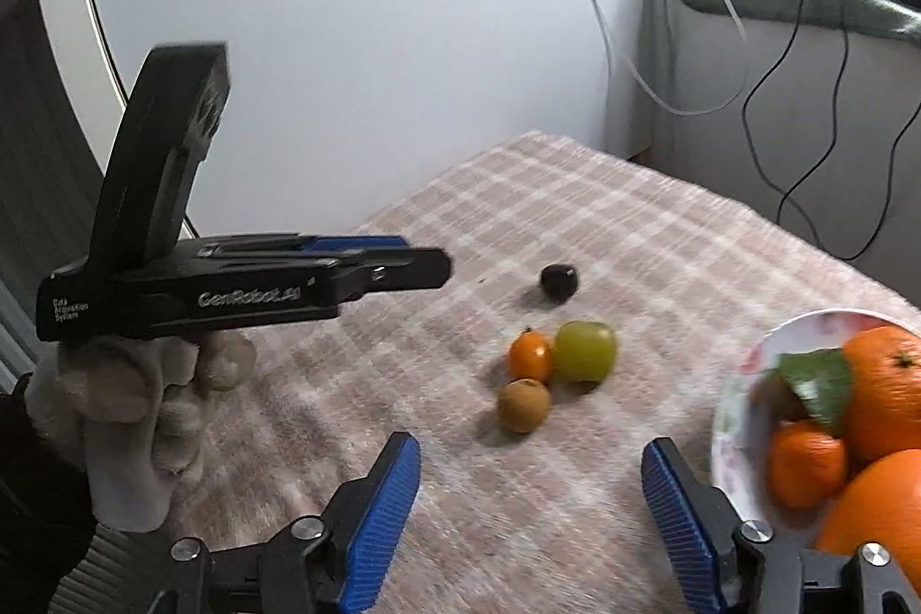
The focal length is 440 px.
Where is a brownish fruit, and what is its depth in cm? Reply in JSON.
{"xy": [525, 400], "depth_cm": 20.2}
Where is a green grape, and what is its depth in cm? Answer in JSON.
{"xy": [585, 345], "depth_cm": 21.6}
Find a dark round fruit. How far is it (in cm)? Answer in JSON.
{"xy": [557, 278], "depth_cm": 26.1}
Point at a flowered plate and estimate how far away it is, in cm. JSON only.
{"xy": [744, 423], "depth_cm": 17.0}
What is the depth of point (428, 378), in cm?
23.8
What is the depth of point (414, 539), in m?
0.177
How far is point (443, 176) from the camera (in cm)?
39.4
